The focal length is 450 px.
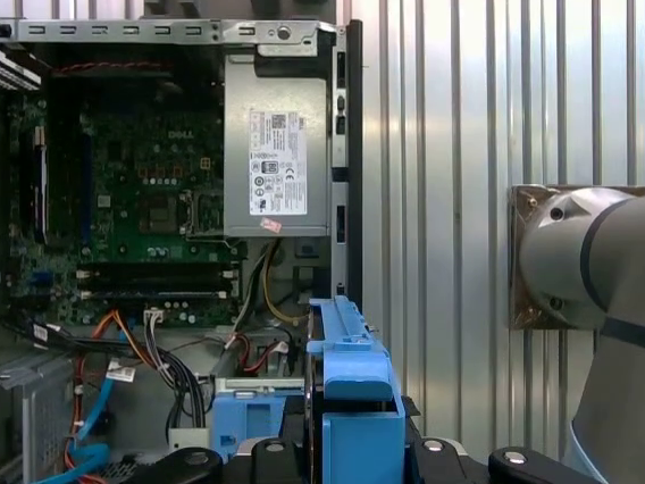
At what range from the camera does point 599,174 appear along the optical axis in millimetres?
509

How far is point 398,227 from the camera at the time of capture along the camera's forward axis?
0.501 meters

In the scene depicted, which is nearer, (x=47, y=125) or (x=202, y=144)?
(x=47, y=125)

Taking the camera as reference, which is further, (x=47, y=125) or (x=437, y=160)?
(x=437, y=160)

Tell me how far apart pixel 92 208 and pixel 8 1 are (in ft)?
0.822

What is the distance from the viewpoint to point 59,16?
0.487m

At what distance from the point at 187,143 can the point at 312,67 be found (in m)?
0.200

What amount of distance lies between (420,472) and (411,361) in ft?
1.367

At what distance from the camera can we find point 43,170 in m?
0.398

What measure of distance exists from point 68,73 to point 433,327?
41.9cm

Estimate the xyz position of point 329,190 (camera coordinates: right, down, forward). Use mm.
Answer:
(5, -38, 331)

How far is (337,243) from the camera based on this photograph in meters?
0.328

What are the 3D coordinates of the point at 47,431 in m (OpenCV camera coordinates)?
(-0.230, 0.158, 0.369)

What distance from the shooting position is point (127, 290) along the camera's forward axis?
459 mm

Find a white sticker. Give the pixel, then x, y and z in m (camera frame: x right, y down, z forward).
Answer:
(276, 158), at (-0.034, -0.062, 0.335)

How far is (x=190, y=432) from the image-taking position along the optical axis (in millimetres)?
330

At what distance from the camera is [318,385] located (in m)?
0.125

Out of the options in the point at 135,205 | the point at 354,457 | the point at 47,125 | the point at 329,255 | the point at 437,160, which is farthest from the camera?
the point at 437,160
